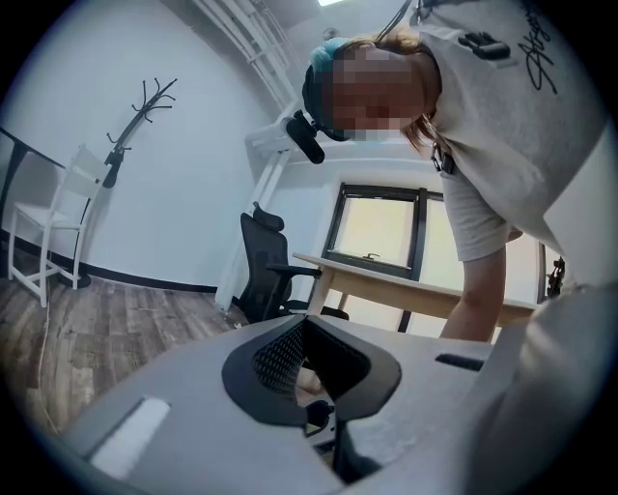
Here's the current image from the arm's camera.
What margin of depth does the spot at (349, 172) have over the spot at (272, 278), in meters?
Approximately 0.527 m.
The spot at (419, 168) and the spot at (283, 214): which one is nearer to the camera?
Closer: the spot at (419, 168)
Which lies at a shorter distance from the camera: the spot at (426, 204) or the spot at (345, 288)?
The spot at (345, 288), by the look of it.
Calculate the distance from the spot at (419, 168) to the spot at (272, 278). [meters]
They're about 1.587 m apart.
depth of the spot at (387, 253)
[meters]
The camera is 1.338 m from the spot at (387, 253).
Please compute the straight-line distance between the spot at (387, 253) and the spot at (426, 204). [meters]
It's about 0.638 m.
